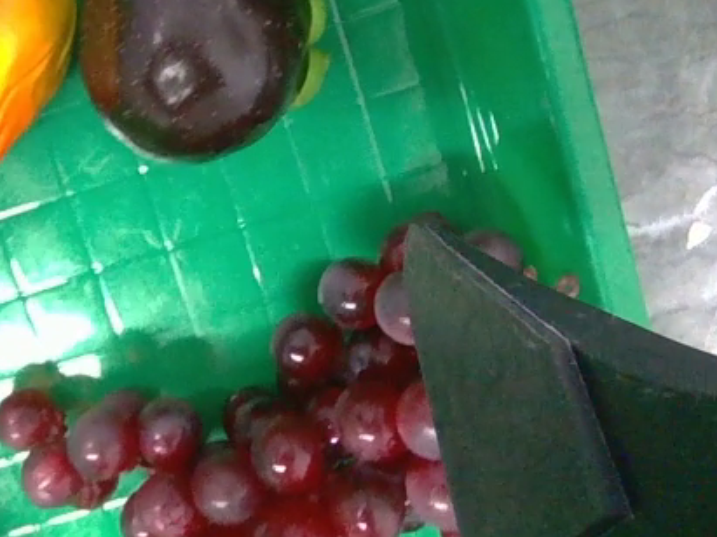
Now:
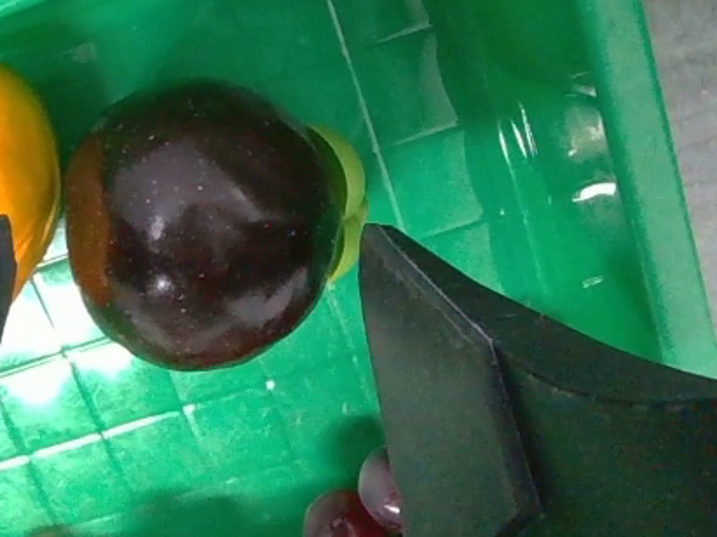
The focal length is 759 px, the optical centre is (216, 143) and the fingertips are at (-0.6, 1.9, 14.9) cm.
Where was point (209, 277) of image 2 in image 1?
[207, 65]
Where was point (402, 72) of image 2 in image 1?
out of view
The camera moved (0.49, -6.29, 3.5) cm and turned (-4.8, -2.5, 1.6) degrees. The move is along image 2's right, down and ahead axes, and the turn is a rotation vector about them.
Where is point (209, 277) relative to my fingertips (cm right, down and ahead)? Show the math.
Same point in image 1: (207, 65)
Lens distortion: small
Corrected for the turn = (207, 65) rotated by (4.8, 2.5, -1.6) degrees = (237, 0)
Shift in y = 0 - 277 = -277 px
Pixels from centre = 0 - 143 = -143 px
Depth = (focal length × move down - pixels from centre × move ahead) / shift = (759 × (-6.29) - (-143) × 3.5) / (-277) = (-4774.11 - (-500.5)) / (-277) = -4273.61 / (-277) = 15.4 cm
Right of the camera = (x - centre x) × depth / focal length = (209 - 216) × 15.4 / 759 = -0.1 cm
Down from the camera = (y - centre y) × depth / focal length = (277 - 143) × 15.4 / 759 = 2.7 cm
Offset = (right, down, depth) - fingertips = (-0.1, 2.7, 15.4) - (-0.6, 1.9, 14.9) = (0.5, 0.8, 0.5) cm
Between the fingers? yes
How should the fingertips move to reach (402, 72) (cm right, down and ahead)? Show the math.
Same point in image 1: out of view, so can't triangulate
Depth ≈ 19.8 cm
Right of the camera = (x - centre x) × depth / focal length = (402 - 216) × 19.8 / 759 = 4.9 cm
Down from the camera = (y - centre y) × depth / focal length = (72 - 143) × 19.8 / 759 = -1.9 cm
Offset = (right, down, depth) - fingertips = (4.9, -1.9, 19.8) - (-0.6, 1.9, 14.9) = (5.5, -3.8, 4.9) cm
Between the fingers? no
